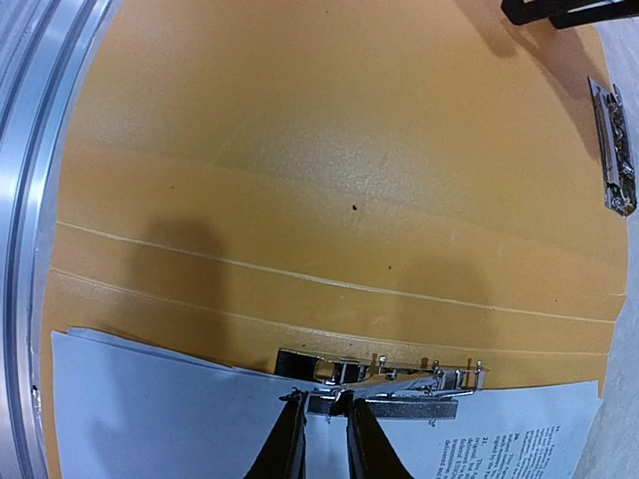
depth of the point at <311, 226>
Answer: 13.2 cm
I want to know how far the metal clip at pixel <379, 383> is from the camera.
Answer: 12.1 cm
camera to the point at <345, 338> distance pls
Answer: 13.1 cm
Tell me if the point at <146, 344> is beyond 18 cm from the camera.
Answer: no
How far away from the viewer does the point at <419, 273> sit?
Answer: 13.8 cm
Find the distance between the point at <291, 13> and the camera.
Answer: 13.7 cm
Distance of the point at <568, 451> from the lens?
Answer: 14.5 cm
